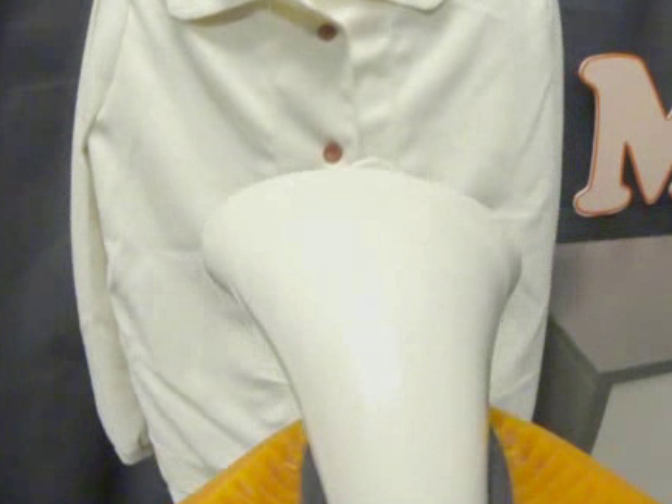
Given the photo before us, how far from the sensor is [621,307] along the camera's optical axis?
0.391m

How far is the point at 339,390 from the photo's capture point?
0.389 feet

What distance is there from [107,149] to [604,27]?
0.738 meters

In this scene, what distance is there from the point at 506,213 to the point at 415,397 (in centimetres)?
28.1

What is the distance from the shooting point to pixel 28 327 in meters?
0.615

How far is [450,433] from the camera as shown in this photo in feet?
0.360

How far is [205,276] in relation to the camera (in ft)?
1.261

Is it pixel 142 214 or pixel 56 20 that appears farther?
pixel 56 20

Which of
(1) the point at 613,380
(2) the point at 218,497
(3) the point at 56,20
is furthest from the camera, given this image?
(3) the point at 56,20

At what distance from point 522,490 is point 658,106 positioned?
83.3 centimetres

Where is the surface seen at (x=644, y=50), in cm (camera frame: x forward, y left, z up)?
(64.0, -49.9, 37.3)

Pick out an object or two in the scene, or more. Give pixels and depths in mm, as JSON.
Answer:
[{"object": "cream shirt", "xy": [277, 138], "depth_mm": 354}, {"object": "cream steamer", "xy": [377, 355], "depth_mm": 119}]

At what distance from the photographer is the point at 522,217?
36.3cm

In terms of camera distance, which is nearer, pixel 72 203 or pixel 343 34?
pixel 343 34

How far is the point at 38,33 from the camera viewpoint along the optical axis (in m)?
0.498

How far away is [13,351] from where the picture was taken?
2.063ft

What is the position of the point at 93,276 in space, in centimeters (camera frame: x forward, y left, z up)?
(41.3, 21.9, -3.1)

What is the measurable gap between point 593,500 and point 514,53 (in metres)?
0.347
